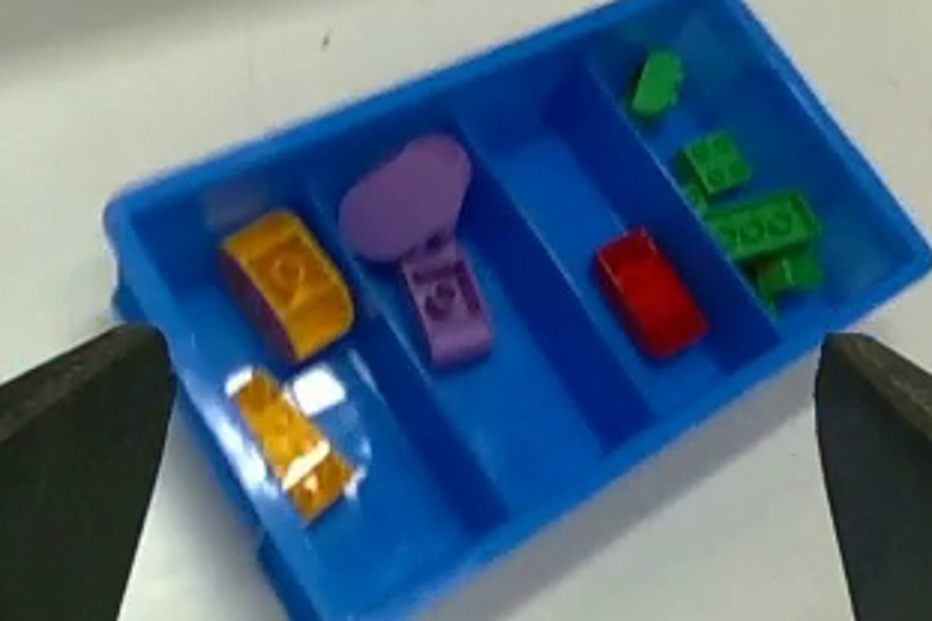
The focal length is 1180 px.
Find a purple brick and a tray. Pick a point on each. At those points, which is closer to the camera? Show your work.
Purple brick: pixel (442, 286), depth ≈ 55.9 cm
Tray: pixel (468, 454), depth ≈ 50.0 cm
Depths: 50.0 < 55.9
Answer: tray
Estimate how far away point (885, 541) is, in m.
0.12
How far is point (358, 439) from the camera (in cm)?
53.2
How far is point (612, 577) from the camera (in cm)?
54.6
